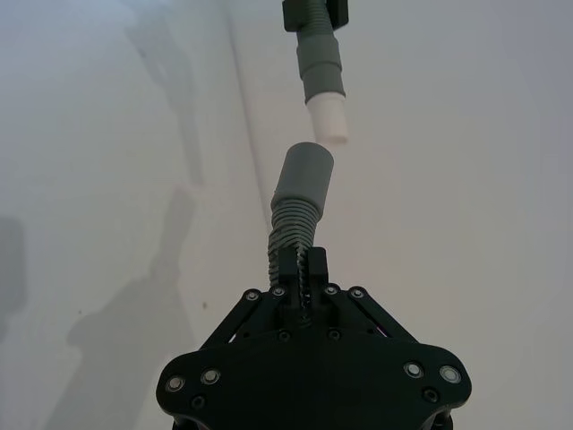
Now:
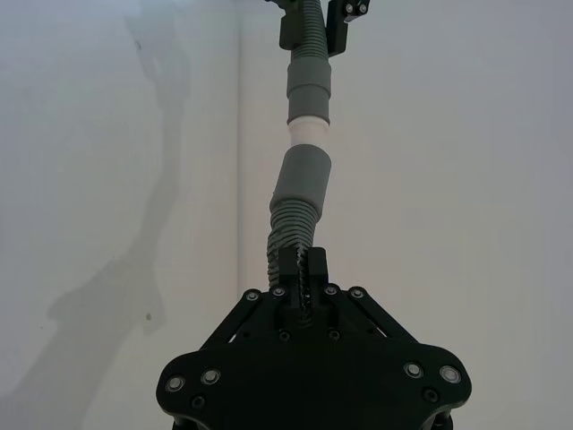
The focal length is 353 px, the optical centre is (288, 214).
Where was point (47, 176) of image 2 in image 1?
[93, 194]
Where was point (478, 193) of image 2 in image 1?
[491, 138]
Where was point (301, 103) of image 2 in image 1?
[315, 82]
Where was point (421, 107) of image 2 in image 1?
[420, 64]
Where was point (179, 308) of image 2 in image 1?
[229, 296]
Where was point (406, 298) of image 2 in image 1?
[436, 253]
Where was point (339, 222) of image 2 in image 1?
[358, 191]
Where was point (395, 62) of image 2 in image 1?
[386, 23]
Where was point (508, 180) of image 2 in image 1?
[520, 120]
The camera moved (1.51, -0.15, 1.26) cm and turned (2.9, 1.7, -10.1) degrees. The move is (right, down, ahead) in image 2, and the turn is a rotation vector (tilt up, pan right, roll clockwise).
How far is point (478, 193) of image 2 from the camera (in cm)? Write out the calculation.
Match in image 1: (491, 138)
Lens distortion: small
Corrected for the turn = (491, 138) rotated by (-2.9, -1.7, 10.1) degrees = (484, 192)
Disparity in x = 484 - 478 = 6 px, too small to triangulate
Depth: about 42.0 cm
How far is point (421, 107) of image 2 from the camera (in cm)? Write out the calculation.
Match in image 1: (420, 64)
Lens distortion: small
Corrected for the turn = (420, 64) rotated by (-2.9, -1.7, 10.1) degrees = (428, 110)
Disparity in x = 428 - 421 = 7 px, too small to triangulate
Depth: about 45.8 cm
